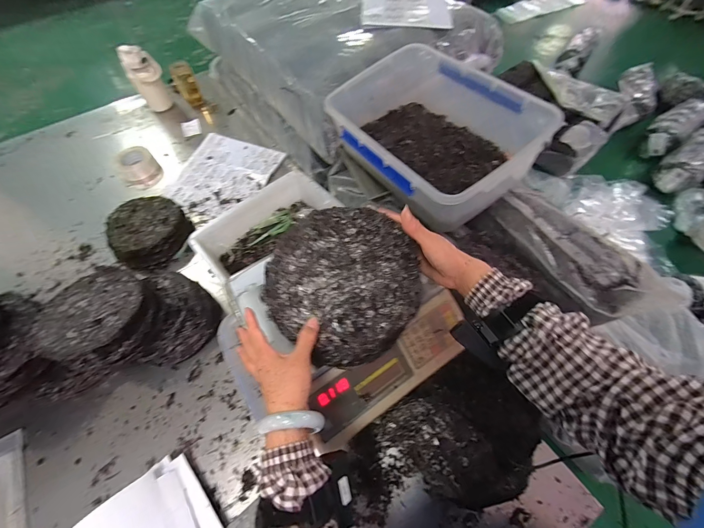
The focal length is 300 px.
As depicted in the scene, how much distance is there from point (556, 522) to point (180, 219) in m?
1.115

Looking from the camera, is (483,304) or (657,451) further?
(483,304)

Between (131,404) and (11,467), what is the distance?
0.758ft

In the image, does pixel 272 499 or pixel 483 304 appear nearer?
pixel 272 499

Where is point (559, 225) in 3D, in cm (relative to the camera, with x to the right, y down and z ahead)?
(46.7, -8.6, 66.9)

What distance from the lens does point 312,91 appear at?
0.778 m

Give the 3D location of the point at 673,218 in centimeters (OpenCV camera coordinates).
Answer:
(177.4, -25.0, 163.9)

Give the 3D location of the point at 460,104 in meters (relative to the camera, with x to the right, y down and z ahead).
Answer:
(0.260, -0.383, 0.715)

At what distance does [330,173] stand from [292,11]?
0.580 m

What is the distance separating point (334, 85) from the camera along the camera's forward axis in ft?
2.486

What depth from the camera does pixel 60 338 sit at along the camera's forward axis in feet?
1.881

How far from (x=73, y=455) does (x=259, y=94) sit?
1.091 metres

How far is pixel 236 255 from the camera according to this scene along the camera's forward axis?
83.0 centimetres

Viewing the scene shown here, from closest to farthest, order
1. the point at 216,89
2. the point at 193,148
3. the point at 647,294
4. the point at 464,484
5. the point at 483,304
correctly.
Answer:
the point at 483,304
the point at 464,484
the point at 647,294
the point at 193,148
the point at 216,89

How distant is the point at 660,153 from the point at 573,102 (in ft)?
1.958

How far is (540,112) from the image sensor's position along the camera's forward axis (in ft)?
1.893

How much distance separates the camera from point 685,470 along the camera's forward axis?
0.229 metres

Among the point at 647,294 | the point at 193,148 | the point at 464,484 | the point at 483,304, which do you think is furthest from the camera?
the point at 193,148

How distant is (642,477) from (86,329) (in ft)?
2.755

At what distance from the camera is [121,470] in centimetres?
61.4

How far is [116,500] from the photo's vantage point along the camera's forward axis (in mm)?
547

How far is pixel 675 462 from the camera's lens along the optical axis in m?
0.236

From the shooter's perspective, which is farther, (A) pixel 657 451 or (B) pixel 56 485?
(B) pixel 56 485
